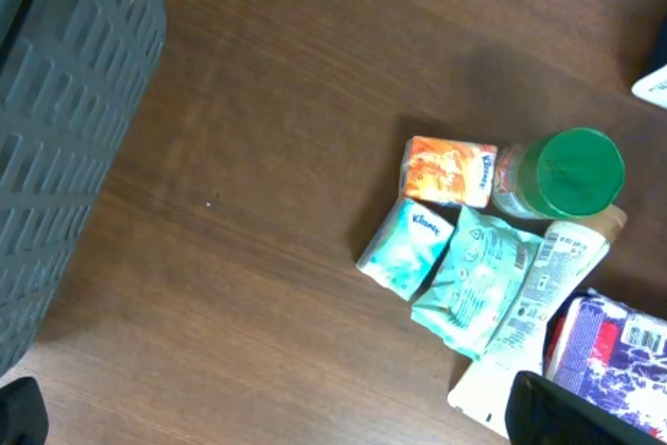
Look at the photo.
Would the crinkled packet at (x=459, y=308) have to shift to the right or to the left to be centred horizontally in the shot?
Left.
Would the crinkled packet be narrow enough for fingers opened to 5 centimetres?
No.
